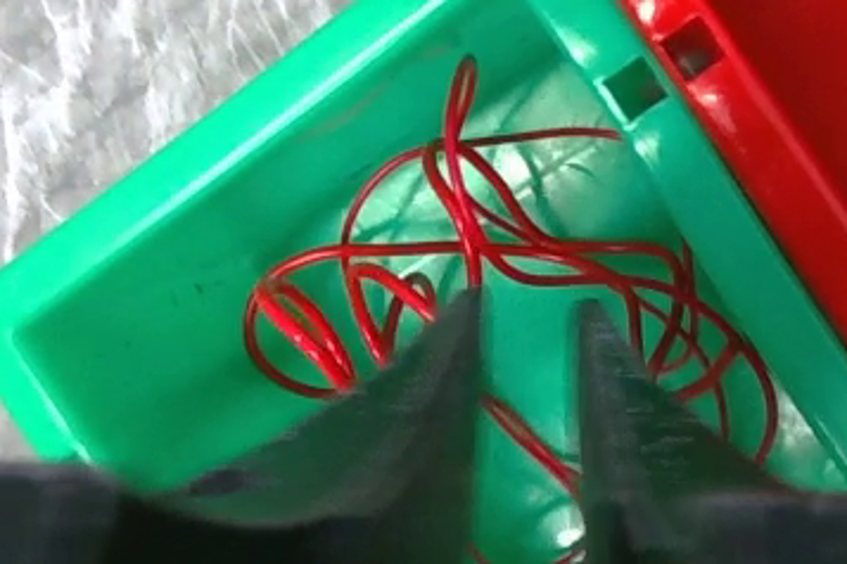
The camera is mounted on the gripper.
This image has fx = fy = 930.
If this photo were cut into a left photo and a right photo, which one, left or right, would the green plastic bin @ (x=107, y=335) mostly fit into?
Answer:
left
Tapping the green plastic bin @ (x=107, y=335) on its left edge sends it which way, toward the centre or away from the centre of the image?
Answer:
toward the centre
